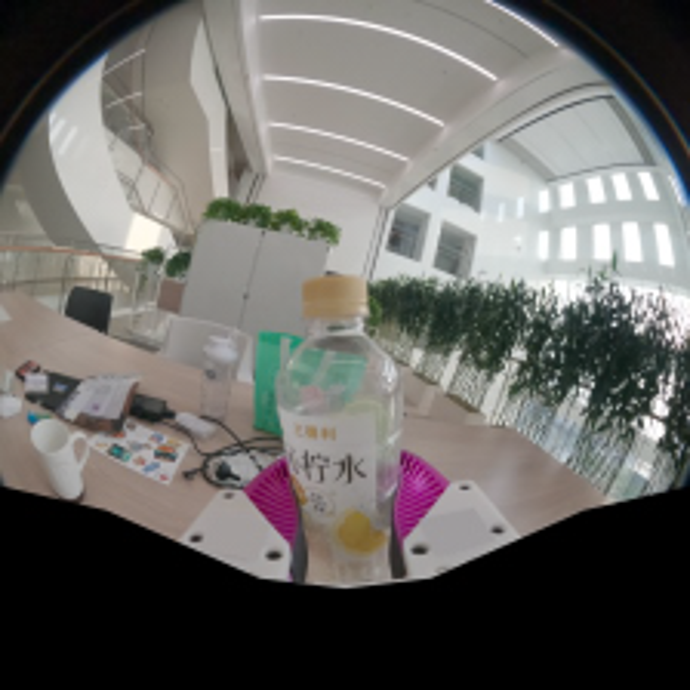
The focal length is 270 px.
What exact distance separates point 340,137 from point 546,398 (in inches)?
287.44

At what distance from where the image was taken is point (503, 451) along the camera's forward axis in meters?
0.838

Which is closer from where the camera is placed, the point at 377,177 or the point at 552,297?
the point at 552,297

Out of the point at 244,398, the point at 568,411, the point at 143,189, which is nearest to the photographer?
the point at 244,398

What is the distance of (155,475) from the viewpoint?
33.4 cm

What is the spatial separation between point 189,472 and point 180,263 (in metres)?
3.242

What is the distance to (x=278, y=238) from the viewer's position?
2804 mm

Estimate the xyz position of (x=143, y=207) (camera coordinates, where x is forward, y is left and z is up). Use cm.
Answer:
(350.2, 386.9, 259.8)

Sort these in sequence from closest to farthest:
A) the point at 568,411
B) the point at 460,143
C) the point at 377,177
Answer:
the point at 568,411 < the point at 460,143 < the point at 377,177

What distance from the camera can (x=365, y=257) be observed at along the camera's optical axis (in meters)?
8.044

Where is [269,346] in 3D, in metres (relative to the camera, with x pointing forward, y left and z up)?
(0.621, 0.178, -0.007)

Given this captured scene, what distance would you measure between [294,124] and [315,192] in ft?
8.302

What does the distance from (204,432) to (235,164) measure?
8.894 m

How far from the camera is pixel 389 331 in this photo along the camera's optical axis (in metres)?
5.355

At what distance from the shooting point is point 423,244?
275.37 inches

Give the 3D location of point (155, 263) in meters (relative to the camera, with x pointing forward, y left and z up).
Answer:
(2.643, 2.376, 1.004)

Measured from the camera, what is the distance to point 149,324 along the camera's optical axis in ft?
10.608

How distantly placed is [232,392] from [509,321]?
8.878ft

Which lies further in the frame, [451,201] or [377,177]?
[377,177]

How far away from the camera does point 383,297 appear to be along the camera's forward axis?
560.8 centimetres

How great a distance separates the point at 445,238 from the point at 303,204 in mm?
4317

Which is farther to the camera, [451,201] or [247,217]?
[451,201]

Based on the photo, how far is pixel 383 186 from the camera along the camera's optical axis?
7.766 meters
